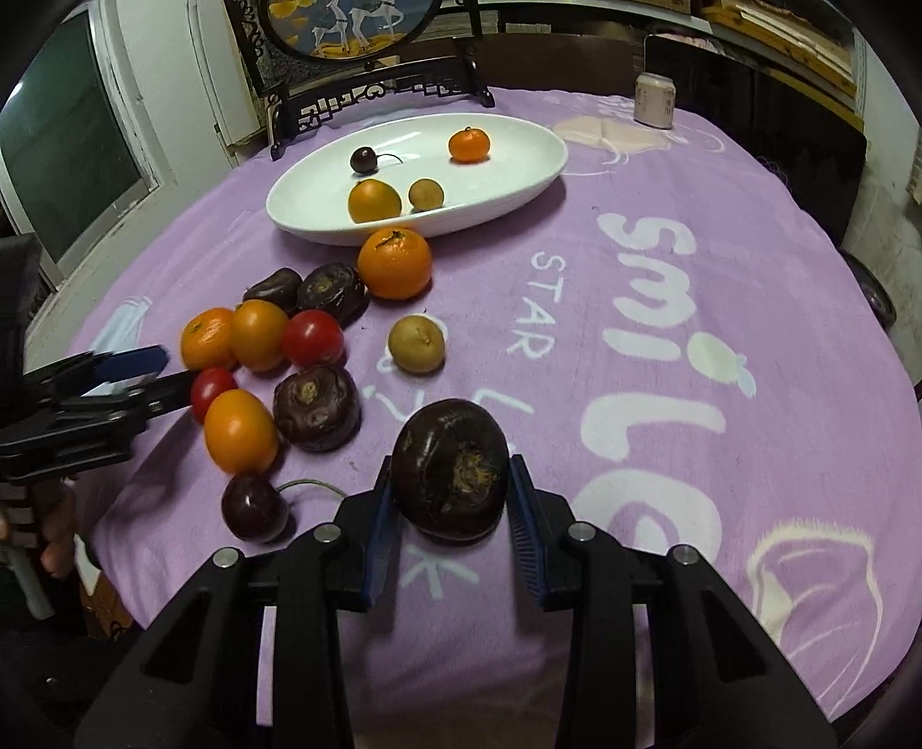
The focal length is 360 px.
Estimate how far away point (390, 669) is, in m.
0.086
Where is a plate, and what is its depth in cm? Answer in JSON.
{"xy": [305, 204], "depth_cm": 26.9}
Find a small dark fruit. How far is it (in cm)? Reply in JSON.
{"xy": [318, 404], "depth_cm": 13.5}
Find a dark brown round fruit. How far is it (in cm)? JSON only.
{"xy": [449, 464], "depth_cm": 10.1}
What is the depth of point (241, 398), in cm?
12.9
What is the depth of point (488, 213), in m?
0.195
